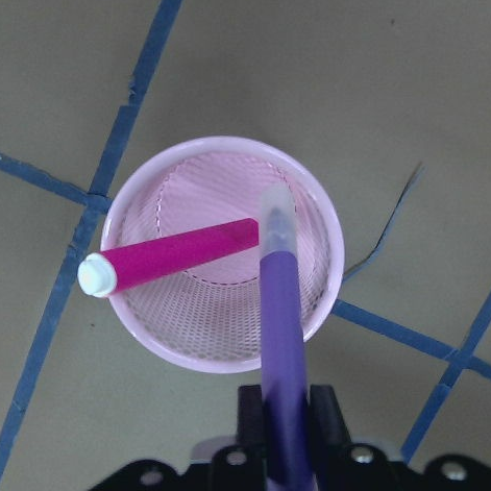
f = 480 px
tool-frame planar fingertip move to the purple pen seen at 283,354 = 0.001 m to the left; 0.021 m up
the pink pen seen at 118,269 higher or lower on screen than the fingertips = higher
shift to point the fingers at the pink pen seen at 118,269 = 0.056 m to the left; 0.048 m up
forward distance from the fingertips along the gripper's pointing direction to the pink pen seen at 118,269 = 0.006 m
